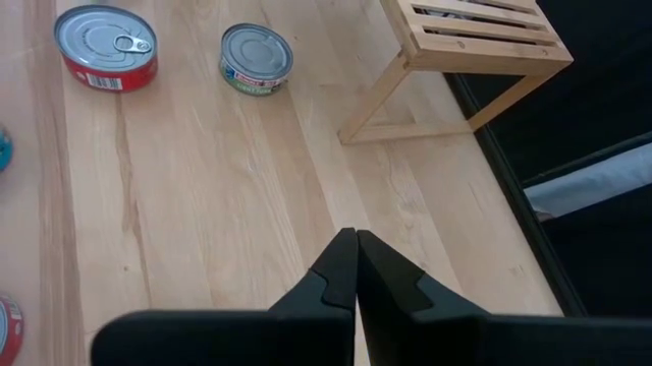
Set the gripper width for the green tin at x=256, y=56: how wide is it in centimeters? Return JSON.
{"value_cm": 8.5}
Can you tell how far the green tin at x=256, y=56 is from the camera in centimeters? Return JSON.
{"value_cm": 38.6}
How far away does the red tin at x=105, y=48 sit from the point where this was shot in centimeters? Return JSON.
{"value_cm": 31.6}
